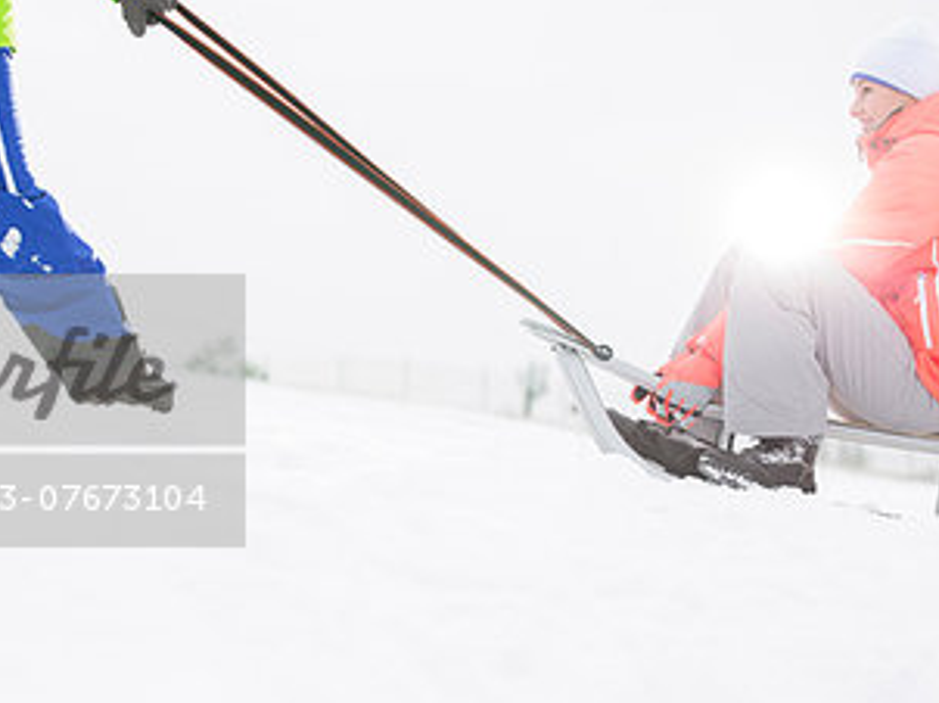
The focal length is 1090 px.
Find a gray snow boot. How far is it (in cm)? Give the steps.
Location: (104, 368)
Edges: (23, 331), (172, 393)
Size in the image = √((172 - 23)² + (393 - 331)²) = 161 px
True size ≈ 34.6 cm
Depth = focal length × true size / size in the image = 1090 × 34.6 / 161 = 234.2 cm
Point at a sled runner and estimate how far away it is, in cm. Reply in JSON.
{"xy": [847, 433], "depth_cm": 218.0}
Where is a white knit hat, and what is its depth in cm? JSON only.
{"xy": [906, 60], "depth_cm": 225.6}
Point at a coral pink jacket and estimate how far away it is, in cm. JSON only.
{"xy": [937, 250], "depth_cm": 208.9}
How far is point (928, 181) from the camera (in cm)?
209.5
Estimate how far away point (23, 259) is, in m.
2.15
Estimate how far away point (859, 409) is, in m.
2.21
